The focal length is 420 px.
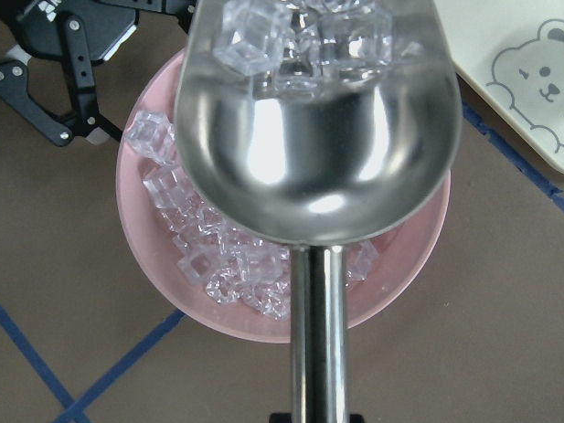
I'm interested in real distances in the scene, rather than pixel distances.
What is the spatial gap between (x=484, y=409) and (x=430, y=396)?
0.135 feet

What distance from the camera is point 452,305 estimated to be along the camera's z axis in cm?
33.1

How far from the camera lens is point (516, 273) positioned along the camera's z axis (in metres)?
0.332

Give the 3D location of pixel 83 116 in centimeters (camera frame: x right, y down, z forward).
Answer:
(-12.6, -6.1, 26.8)

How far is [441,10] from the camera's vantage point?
0.358 meters

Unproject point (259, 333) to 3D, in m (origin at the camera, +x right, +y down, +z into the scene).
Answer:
(-0.013, 0.070, 0.243)

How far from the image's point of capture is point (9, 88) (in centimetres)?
23.9

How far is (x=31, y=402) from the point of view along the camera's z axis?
33.6 cm

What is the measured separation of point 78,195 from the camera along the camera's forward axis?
0.356 metres

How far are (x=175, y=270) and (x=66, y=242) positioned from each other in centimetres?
13.2

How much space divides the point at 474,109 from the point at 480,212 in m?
0.086

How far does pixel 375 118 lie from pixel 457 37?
26.1 cm

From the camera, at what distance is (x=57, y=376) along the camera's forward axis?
0.338m

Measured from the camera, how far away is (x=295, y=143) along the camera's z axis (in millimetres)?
150

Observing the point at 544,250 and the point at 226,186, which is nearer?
the point at 226,186

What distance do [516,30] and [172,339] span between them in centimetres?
38.3

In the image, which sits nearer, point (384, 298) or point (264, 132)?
point (264, 132)

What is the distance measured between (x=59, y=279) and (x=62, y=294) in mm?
13

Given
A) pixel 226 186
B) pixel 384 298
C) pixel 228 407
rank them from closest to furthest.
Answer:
pixel 226 186 → pixel 384 298 → pixel 228 407

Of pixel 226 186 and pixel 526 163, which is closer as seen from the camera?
pixel 226 186

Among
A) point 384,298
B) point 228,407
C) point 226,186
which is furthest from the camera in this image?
point 228,407

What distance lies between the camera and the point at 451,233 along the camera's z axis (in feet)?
1.109

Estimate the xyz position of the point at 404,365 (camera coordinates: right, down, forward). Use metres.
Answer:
(0.095, 0.120, 0.327)
